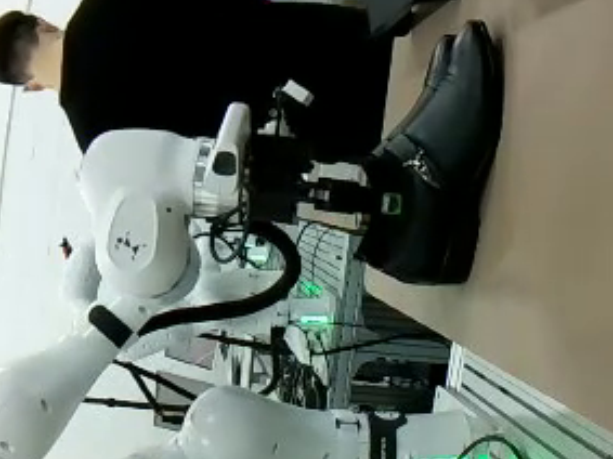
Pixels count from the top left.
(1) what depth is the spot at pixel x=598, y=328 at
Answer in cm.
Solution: around 51.0 centimeters
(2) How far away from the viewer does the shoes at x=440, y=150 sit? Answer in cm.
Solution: around 74.5 centimeters
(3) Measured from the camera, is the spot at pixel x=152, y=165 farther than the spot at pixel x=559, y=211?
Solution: yes
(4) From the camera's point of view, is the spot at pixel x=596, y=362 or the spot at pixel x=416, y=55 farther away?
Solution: the spot at pixel x=416, y=55
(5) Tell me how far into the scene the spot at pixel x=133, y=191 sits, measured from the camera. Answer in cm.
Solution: around 78.5 centimeters
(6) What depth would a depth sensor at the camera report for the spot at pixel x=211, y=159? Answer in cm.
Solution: around 77.0 centimeters
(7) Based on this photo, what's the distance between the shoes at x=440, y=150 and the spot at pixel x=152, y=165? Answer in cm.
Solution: around 29.0 centimeters
